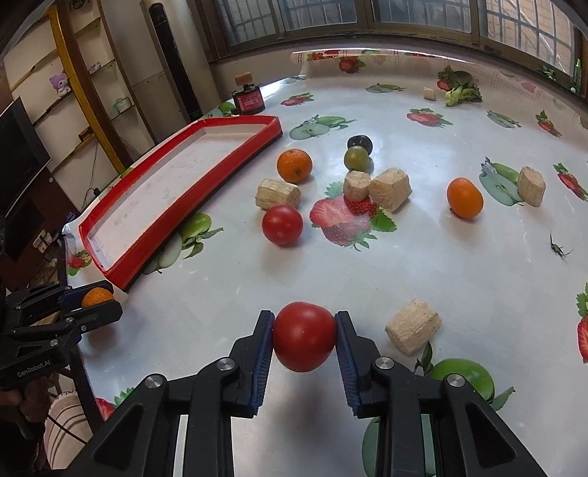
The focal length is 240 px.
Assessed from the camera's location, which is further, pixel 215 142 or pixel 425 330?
pixel 215 142

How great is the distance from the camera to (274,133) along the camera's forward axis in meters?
0.315

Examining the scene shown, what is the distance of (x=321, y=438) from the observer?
98 mm

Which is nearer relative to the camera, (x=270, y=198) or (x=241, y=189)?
(x=270, y=198)

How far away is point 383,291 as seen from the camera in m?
0.150

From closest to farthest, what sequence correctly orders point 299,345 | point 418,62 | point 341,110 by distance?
point 299,345, point 341,110, point 418,62

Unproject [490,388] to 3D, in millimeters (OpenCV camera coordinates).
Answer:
(117, 87, 88)

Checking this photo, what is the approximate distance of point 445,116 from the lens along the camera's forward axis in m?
0.311

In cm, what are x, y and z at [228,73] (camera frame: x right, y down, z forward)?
(-57.1, -142.5, 169.1)

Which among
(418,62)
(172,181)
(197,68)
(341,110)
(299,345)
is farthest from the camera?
(197,68)

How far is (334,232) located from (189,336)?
138mm

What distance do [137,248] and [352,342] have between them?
0.207 m

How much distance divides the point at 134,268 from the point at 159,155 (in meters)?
0.259

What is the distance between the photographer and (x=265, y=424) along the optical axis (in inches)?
4.28

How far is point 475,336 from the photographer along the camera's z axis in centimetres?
11.3

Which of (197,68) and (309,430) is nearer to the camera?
(309,430)

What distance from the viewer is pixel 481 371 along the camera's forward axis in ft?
0.319

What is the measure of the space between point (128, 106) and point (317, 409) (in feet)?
7.359

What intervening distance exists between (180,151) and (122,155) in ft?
6.006

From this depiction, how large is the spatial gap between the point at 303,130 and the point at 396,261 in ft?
0.837

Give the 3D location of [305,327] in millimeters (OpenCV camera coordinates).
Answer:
(5, 39, 101)

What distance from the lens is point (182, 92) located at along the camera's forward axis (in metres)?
1.554

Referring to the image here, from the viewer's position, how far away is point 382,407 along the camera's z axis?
61mm
